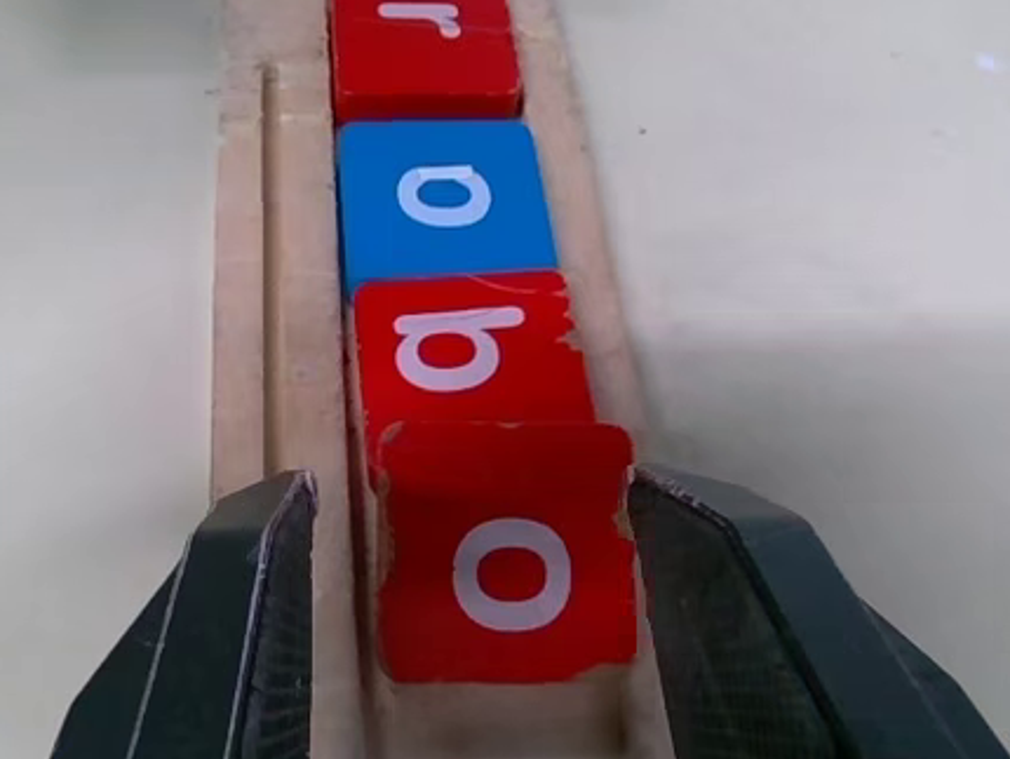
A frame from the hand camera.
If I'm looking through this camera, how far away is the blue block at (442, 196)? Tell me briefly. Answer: 140 millimeters.
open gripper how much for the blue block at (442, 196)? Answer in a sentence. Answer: It's about 31 millimeters across.
